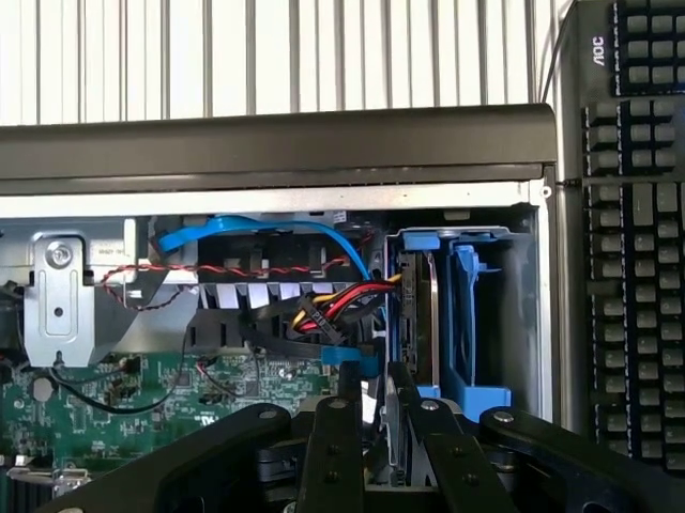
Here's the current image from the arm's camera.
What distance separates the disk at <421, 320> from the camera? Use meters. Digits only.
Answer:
0.205
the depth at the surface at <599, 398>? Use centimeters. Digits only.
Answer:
32.2
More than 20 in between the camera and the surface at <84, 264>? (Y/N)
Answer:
N
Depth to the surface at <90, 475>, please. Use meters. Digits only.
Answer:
0.354
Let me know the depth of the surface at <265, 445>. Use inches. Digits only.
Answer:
3.9
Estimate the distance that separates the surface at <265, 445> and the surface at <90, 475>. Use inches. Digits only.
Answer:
13.9
